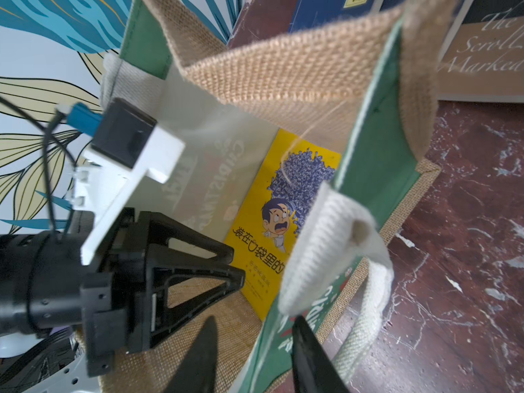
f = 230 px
Prompt: How much does the wrist need to advance for the fingertips to be even with the bright yellow book seen at (285,209) in m?
Response: 0.185 m.

Prompt: Describe the move, relative to the hand, that would put the fingertips at the brown book seen at (502,52). I need it in m.
Response: Move the gripper 0.218 m right, 0.106 m up and 0.171 m forward.

Prompt: Is the robot's tool lined up with the bright yellow book seen at (285,209), allowing 0.03 m of error?
Response: Nope.

